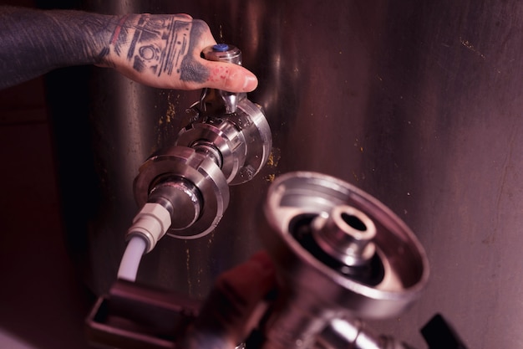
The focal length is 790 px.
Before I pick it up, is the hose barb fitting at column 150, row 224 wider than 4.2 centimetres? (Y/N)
N

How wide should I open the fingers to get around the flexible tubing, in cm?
1.3

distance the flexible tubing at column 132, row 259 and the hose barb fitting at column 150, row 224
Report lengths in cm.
3.1

